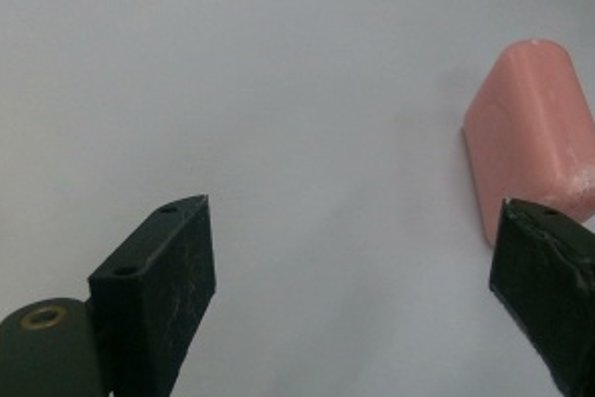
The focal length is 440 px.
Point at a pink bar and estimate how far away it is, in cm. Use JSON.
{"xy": [539, 161], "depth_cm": 15.8}
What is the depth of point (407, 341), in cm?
17.6
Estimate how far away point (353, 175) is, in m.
0.207
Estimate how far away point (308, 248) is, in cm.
18.9
